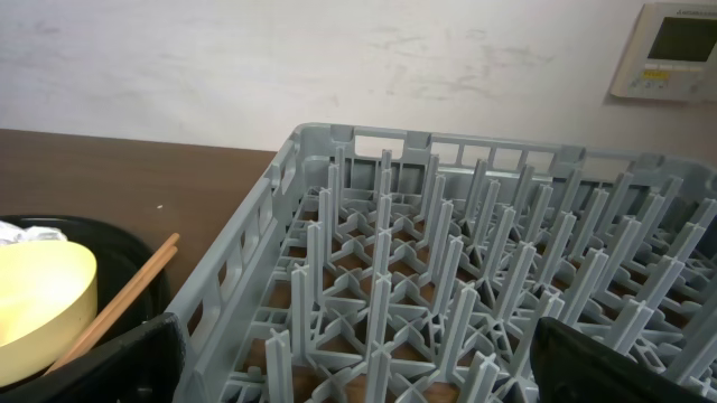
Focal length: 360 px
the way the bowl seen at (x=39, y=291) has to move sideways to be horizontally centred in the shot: right.
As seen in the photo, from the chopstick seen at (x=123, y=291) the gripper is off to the right.
